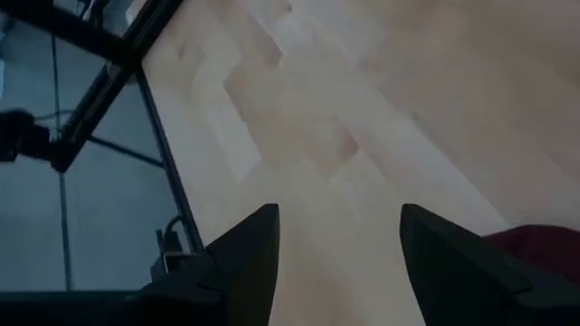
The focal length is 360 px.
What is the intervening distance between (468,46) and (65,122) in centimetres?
74.2

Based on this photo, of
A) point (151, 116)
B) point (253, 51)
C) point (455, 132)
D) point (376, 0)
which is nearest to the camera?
point (455, 132)

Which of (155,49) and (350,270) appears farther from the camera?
(155,49)

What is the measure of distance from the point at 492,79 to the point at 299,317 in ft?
0.779

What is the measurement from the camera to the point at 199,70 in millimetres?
509

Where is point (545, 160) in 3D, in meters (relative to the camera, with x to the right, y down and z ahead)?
(0.159, -0.002, 0.216)

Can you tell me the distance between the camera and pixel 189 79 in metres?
0.521

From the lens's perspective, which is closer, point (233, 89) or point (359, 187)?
point (359, 187)

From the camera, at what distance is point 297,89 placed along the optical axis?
1.223 ft

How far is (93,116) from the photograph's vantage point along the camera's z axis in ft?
2.252

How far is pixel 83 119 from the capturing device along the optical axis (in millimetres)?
694

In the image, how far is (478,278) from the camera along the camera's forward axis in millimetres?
64

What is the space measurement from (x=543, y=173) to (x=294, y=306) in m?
0.212

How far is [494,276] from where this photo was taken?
0.201 feet

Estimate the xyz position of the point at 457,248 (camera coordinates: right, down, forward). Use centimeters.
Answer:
(3.4, 1.8, 7.2)

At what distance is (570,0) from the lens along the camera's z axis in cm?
22.9

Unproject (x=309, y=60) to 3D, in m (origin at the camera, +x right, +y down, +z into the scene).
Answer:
(0.021, -0.107, 0.372)

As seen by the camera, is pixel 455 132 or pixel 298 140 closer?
pixel 455 132

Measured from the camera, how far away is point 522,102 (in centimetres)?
23.2

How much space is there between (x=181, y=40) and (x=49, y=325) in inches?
23.23

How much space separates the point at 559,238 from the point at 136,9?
2.413 ft

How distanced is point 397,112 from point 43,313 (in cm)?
28.4

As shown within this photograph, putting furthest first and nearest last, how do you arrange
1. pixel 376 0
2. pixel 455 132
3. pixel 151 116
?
pixel 151 116, pixel 376 0, pixel 455 132
